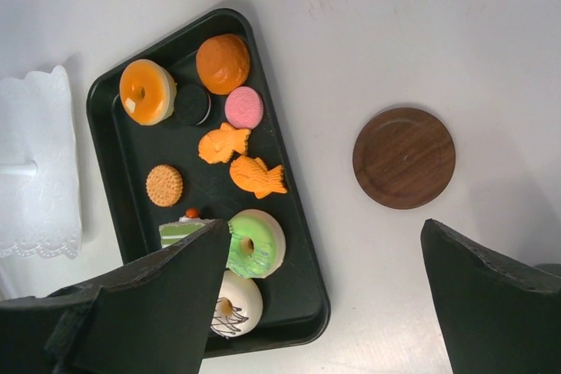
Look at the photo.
Look at the black tray at x=135, y=147: is the pink cookie to its left or its right in the photo?
Options: left | right
right
If the camera stays put, does the green cake slice need to go right or left to end up horizontally centred?
Options: right | left
right
Please say whether the black tray at x=135, y=147 appears left or right of the green doughnut in the photo.
Options: right | left
left
Direction in the image for moving the green cake slice to the black tray at x=135, y=147? Answer up or down.
Options: down | up
up
To bring the green cake slice over to the pink cookie, does the robot need to move it down or up in the image?
Options: down | up
up
Is advancing the gripper 0.1 metres enough to take its fingertips past the black tray at x=135, y=147?
Options: No | Yes
No
